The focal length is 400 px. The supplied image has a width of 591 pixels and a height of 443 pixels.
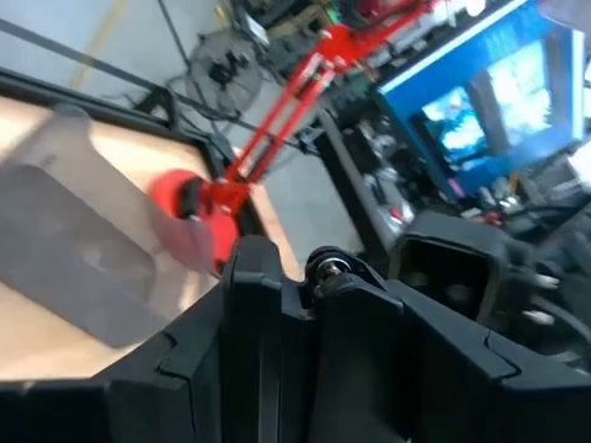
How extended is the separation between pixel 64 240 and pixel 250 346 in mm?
351

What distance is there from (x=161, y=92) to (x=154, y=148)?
99 millimetres

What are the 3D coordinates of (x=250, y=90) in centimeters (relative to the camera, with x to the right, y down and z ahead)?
(-30.5, -87.7, 266.0)

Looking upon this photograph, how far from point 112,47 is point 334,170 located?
1.96 meters

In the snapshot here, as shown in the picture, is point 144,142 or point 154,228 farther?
point 144,142

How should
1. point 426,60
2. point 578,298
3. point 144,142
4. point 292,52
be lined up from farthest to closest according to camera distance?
1. point 292,52
2. point 426,60
3. point 144,142
4. point 578,298

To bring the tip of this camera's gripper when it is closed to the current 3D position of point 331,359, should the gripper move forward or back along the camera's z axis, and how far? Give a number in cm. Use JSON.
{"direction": "back", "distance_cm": 3.0}

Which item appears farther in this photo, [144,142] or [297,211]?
[297,211]

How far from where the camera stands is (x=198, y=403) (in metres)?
0.07

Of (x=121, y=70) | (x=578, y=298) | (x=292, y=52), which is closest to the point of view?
(x=578, y=298)

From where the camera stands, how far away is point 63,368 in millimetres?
308

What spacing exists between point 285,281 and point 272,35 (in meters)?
5.45

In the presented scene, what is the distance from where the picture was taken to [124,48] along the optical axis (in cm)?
236.5

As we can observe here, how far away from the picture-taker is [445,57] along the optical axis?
83.6 centimetres

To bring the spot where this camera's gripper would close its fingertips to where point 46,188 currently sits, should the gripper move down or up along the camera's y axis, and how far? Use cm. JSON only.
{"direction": "up", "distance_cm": 5.1}

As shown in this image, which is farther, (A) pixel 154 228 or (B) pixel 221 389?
(A) pixel 154 228

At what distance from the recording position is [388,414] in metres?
0.08

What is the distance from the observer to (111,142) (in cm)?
48.2

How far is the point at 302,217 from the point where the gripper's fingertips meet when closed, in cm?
310.3

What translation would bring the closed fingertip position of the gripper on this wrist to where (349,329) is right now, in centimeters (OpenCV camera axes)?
(0.7, 0.1, -3.1)

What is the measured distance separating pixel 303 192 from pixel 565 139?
85.62 inches

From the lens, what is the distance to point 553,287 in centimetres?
21.6

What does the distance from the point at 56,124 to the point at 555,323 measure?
1.242 ft

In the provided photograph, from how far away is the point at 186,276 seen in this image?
0.40m

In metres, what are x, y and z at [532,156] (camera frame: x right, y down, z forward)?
(0.726, -0.199, 1.262)

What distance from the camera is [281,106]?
0.51 metres

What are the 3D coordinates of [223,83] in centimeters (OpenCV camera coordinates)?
(-47.7, -91.1, 260.3)
